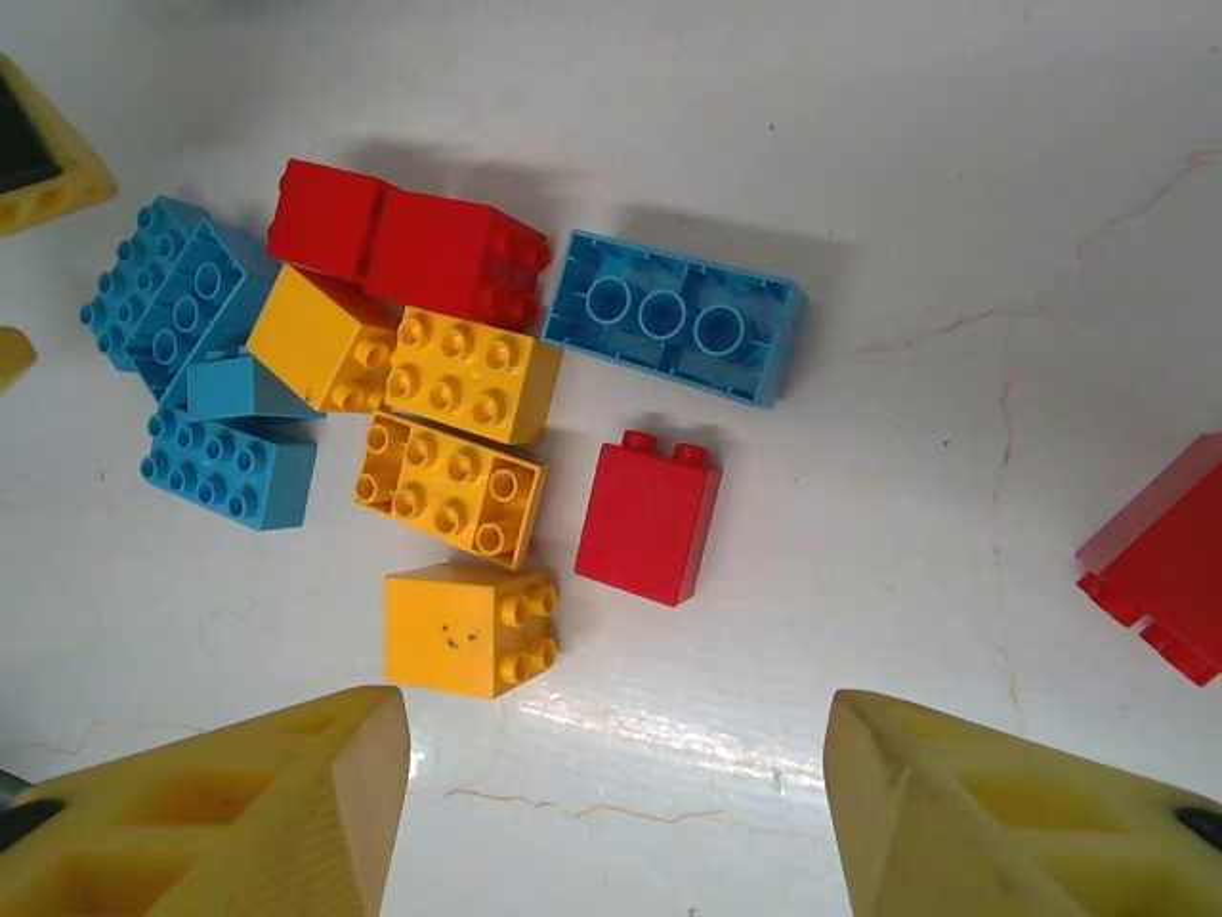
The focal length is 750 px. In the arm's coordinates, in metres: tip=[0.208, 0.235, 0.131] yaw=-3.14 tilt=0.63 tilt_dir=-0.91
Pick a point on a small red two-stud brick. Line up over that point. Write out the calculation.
Small red two-stud brick: pixel (650, 518)
Spot straight below the gripper: (794, 591)
Error right in the image: about -0.035 m
Error up in the image: about 0.020 m
Image right, in the arm's axes = (cos(yaw), sin(yaw)) = (cos(-3.14), sin(-3.14)) = (-1.000, -0.002)
Image up, in the arm's axes = (-sin(yaw), cos(yaw)) = (0.002, -1.000)
Move = error right * image right + error up * image up = -0.035 * (-1.000, -0.002) + 0.020 * (0.002, -1.000) = (0.035, -0.020) m
Target = tip + move = (0.208, 0.235) + (0.035, -0.020) = (0.243, 0.215) m
Length of the move = sqrt(0.035^2 + (-0.020)^2) = 0.040 m
Lined up before moving (within 0.02 m)? 0.040 >= 0.02, so no
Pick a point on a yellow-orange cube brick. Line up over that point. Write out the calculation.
Yellow-orange cube brick: pixel (468, 627)
Spot straight below the gripper: (794, 591)
Error right in the image: about -0.083 m
Error up in the image: about -0.011 m
Image right, in the arm's axes = (cos(yaw), sin(yaw)) = (cos(-3.14), sin(-3.14)) = (-1.000, -0.002)
Image up, in the arm's axes = (-sin(yaw), cos(yaw)) = (0.002, -1.000)
Move = error right * image right + error up * image up = -0.083 * (-1.000, -0.002) + (-0.011) * (0.002, -1.000) = (0.083, 0.011) m
Target = tip + move = (0.208, 0.235) + (0.083, 0.011) = (0.291, 0.246) m
Length of the move = sqrt(0.083^2 + 0.011^2) = 0.084 m
Lined up before moving (within 0.02 m)? 0.084 >= 0.02, so no
